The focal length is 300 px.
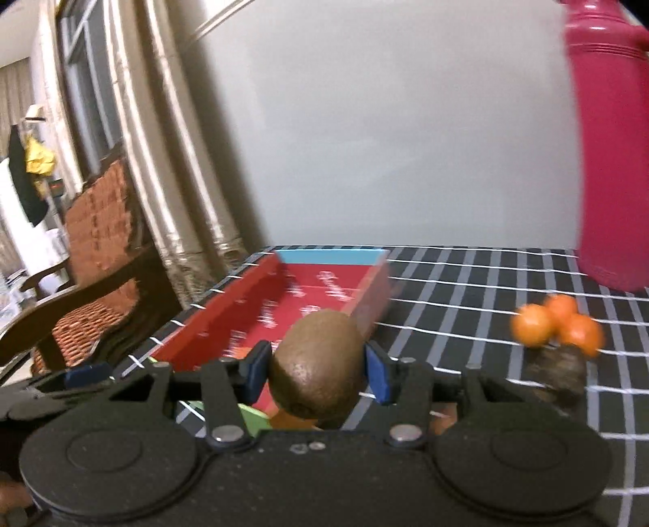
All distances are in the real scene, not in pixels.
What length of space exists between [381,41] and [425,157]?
0.659 feet

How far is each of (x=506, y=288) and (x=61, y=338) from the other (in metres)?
1.323

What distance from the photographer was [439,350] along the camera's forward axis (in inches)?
10.38

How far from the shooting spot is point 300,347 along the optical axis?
0.389ft

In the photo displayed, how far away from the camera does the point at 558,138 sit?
11.14 inches

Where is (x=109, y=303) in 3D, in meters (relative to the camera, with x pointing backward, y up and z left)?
(-1.085, -0.117, 0.900)

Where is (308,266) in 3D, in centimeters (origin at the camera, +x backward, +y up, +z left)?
(-41.7, 1.3, 1.0)

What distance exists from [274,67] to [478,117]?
0.375m

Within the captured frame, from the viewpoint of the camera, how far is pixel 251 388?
96mm

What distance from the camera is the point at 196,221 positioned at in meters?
0.656

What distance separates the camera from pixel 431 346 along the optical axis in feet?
0.890

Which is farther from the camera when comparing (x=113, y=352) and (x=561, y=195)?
(x=113, y=352)

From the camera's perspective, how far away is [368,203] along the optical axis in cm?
52.1

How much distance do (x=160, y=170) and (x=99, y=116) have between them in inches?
60.26

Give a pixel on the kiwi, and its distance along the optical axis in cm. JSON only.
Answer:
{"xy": [316, 367], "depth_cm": 11.2}

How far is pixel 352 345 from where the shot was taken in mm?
122

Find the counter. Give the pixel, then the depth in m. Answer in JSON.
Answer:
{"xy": [507, 292], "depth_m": 0.300}

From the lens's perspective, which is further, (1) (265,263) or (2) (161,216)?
(2) (161,216)
